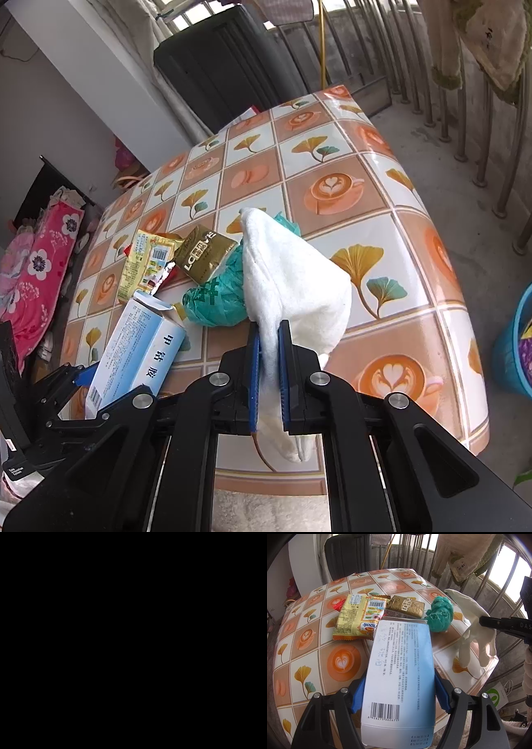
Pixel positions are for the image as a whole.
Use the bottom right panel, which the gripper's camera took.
distance the tiled table at pixel (317, 649) to the surface at (365, 721): 17.6 centimeters
the surface at (420, 609) z distance from camera: 19.9 centimeters
farther of the yellow snack packet at pixel (359, 618) and the gold packet at pixel (407, 608): The gold packet
depth at the tiled table at pixel (317, 649): 15.8 centimeters
distance camera to the surface at (314, 634): 17.6 centimeters
the crumpled green plastic bag at pixel (440, 615) depth: 16.9 centimeters
